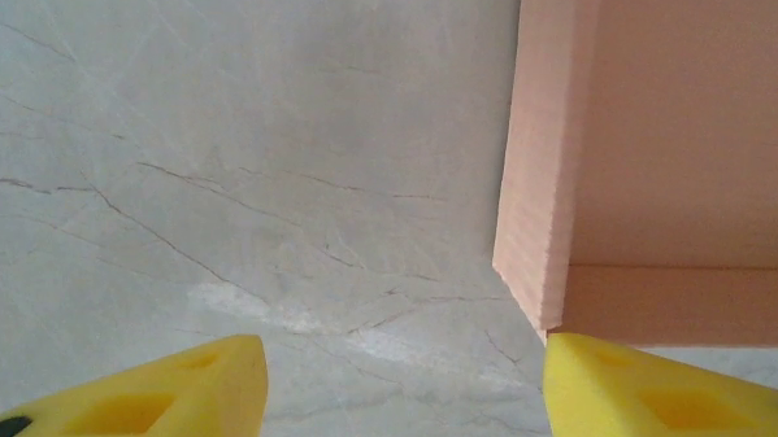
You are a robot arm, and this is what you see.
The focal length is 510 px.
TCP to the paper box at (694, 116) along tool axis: 8 centimetres
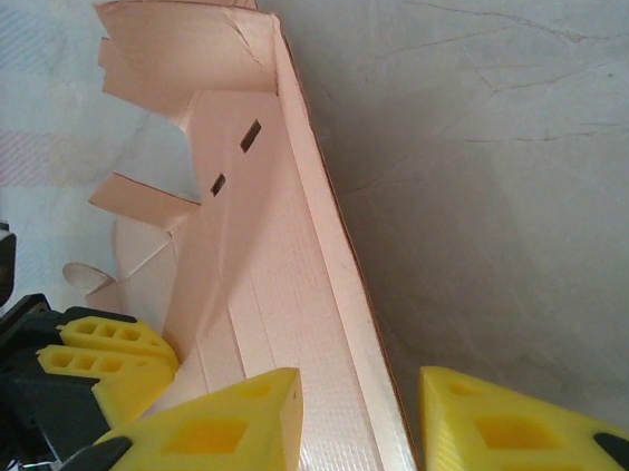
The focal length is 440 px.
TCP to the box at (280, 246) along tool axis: 8 centimetres
